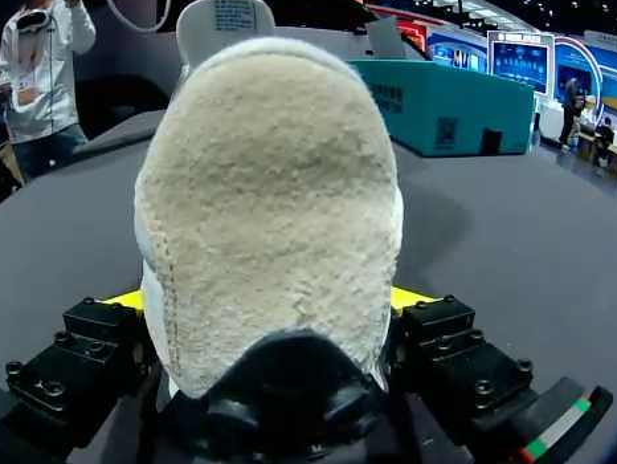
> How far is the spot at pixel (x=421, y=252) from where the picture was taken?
Around 7.7 in.
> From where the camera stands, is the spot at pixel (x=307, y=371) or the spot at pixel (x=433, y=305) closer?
The closer one is the spot at pixel (x=307, y=371).
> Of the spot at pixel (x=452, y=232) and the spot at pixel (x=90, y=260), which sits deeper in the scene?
The spot at pixel (x=452, y=232), it's more distant.
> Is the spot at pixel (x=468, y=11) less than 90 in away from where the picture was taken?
no
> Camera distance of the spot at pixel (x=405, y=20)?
Somewhere near 150.2 in.
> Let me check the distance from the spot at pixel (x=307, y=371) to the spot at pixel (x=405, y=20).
Around 221.4 in, point to point.
